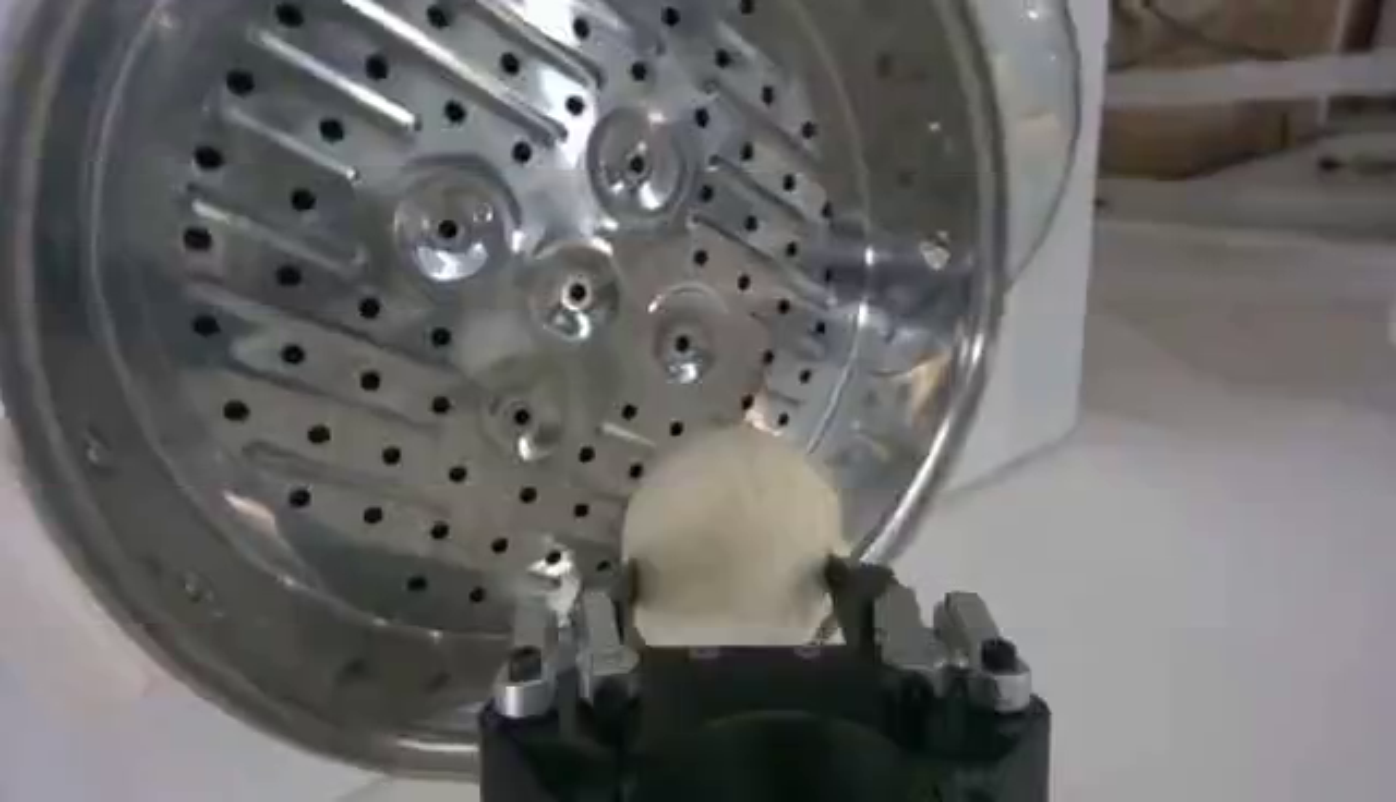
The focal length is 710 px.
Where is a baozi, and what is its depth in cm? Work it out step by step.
Pixel: (731, 541)
Opposite edges: (622, 536), (842, 532)
Apparent span = √((842 - 622)² + (536 - 532)²) = 220 px
Physical span ≈ 6.5 cm
Distance = focal length · physical span / apparent span = 710 · 6.5 / 220 = 21.0 cm
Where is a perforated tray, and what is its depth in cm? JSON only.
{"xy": [437, 327], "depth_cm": 24.1}
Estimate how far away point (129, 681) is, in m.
0.348
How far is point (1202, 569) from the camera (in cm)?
53.5
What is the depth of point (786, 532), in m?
0.201
